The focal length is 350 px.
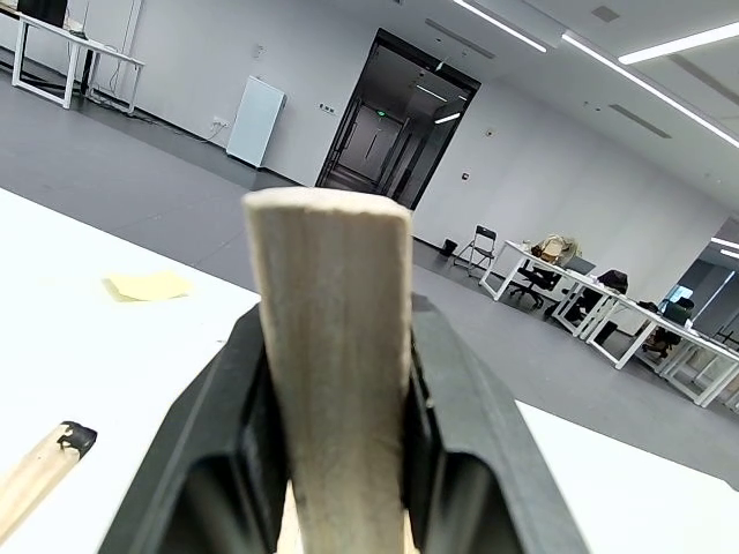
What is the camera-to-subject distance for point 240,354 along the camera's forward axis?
0.216ft

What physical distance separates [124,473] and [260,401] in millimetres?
238

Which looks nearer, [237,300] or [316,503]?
[316,503]

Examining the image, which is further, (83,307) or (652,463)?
(652,463)

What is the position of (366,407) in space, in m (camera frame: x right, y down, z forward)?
(0.001, 0.022, 0.064)

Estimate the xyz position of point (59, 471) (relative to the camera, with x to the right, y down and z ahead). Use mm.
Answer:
(-178, 110, 205)

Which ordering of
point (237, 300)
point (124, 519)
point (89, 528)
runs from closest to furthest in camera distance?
point (124, 519) < point (89, 528) < point (237, 300)

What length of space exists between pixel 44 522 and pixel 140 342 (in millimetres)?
170

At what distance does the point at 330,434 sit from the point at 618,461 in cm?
64.2

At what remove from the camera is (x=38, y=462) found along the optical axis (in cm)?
20.1

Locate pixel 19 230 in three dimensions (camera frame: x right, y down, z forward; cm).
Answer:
(-39.5, -6.5, 40.0)

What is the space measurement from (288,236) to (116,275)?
0.442 m

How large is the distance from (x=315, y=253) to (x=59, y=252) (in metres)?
0.483

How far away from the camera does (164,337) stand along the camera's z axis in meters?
0.351

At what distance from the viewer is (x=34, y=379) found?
256 mm

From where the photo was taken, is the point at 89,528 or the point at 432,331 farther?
the point at 89,528

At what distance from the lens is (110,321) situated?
1.117ft

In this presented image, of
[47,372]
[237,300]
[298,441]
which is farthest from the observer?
[237,300]

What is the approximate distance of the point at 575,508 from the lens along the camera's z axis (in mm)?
388

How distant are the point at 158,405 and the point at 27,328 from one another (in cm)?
13.3

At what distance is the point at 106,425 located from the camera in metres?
0.250

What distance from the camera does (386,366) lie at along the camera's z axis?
6.1cm

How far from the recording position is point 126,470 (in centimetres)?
22.9
